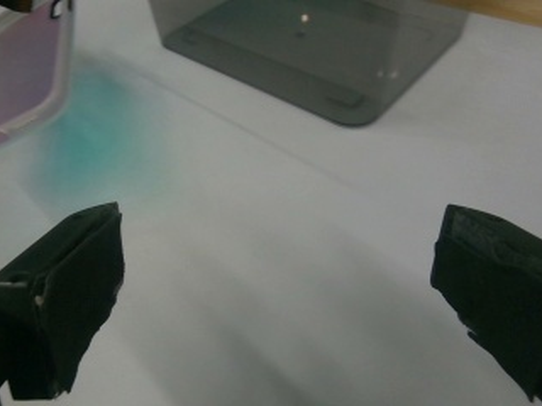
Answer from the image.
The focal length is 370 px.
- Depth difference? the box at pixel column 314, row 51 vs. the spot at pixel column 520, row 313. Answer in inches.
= 9.6
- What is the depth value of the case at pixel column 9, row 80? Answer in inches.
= 7.8
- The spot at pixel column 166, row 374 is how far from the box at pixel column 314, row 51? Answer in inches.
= 10.6
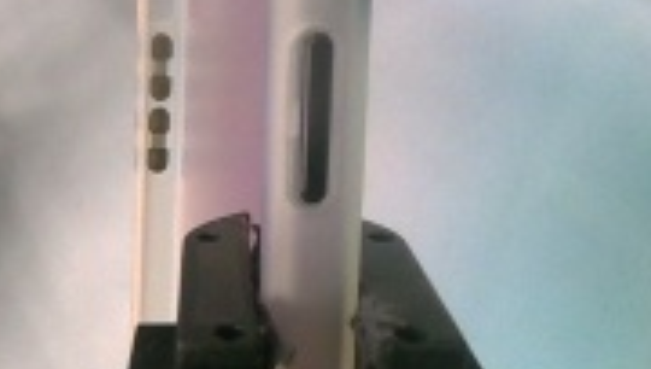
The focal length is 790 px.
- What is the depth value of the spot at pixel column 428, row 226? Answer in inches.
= 8.8
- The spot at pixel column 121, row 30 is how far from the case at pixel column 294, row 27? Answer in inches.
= 10.6
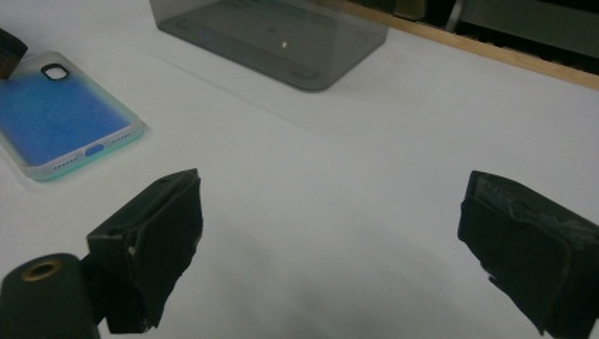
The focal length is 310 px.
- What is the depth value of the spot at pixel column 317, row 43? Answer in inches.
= 9.4
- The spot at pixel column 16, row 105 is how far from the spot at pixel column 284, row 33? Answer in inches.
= 8.5
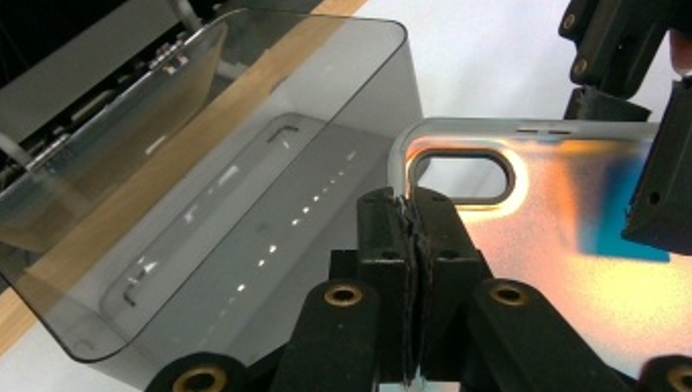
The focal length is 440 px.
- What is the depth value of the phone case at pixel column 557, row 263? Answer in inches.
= 4.1
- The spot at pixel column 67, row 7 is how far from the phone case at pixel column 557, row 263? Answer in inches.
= 82.1
